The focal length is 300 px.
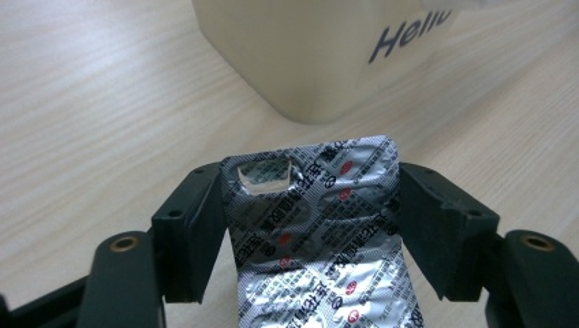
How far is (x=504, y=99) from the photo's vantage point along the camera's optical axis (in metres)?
0.201

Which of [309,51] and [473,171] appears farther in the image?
[473,171]

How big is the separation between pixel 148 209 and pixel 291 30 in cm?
11.0

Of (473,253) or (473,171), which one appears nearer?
(473,253)

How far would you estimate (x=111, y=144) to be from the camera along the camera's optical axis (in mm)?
167

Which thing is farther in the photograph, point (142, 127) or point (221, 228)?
point (142, 127)

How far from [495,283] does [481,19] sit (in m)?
0.263

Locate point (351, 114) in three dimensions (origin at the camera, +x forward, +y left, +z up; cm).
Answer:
(18.7, -3.9, 3.2)

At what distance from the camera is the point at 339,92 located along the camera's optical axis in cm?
16.0

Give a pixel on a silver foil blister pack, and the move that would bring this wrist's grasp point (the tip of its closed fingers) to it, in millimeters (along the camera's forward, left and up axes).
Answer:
[321, 239], offset (-19, -1, -16)

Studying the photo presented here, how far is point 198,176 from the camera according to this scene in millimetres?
88

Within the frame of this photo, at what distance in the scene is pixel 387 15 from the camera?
0.130 m

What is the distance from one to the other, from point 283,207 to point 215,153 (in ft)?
0.284

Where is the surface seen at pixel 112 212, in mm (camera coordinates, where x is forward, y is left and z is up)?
(147, 88, -24)

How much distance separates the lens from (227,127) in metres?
0.176

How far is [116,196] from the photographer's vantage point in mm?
151

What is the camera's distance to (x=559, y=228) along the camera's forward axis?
6.08 inches

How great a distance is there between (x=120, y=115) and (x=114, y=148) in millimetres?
24
